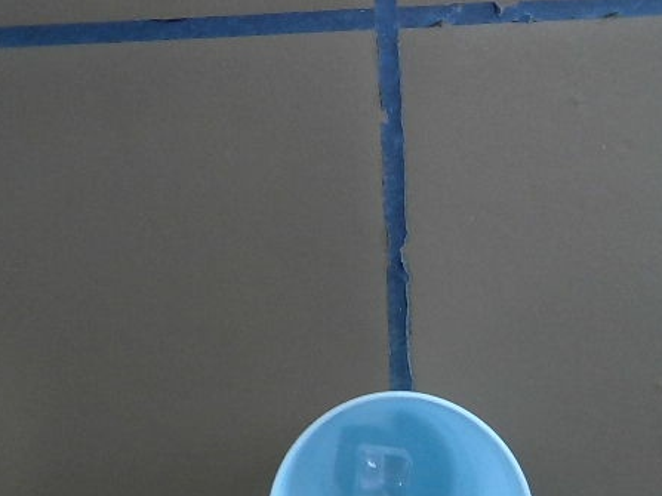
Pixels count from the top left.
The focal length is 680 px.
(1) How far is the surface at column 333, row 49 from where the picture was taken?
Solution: Along the camera's viewing axis, the surface at column 333, row 49 is 30.3 centimeters out.
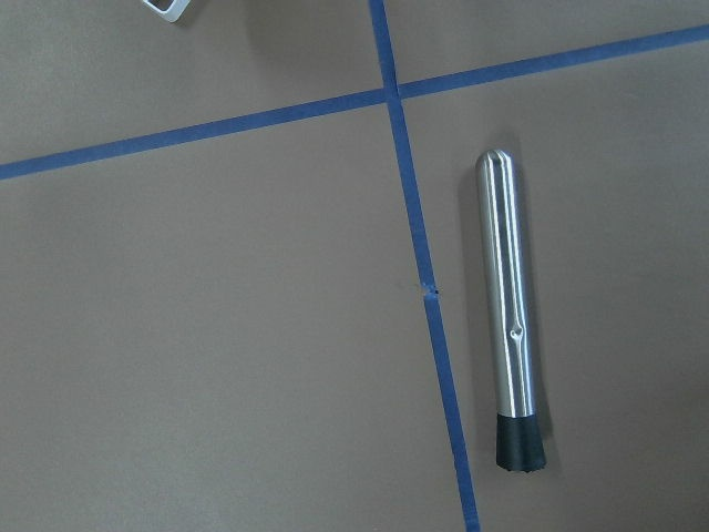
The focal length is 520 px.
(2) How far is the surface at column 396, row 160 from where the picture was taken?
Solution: Along the camera's viewing axis, the surface at column 396, row 160 is 34.8 centimeters out.
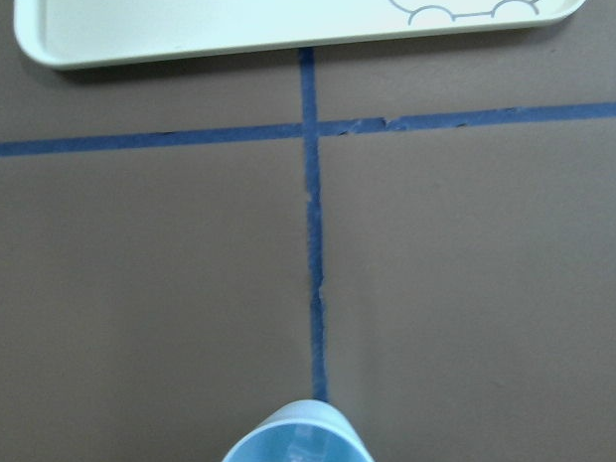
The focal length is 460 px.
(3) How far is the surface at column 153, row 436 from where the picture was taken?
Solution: Along the camera's viewing axis, the surface at column 153, row 436 is 28.2 centimeters out.
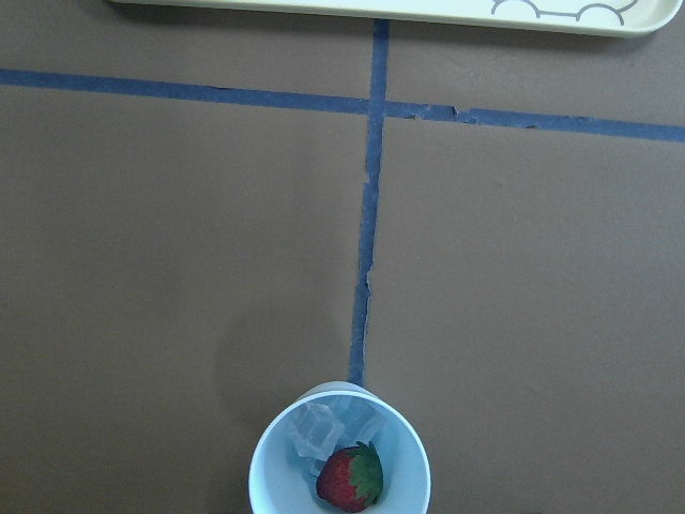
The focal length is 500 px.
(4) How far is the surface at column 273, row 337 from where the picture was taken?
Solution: Along the camera's viewing axis, the surface at column 273, row 337 is 29.7 centimeters out.
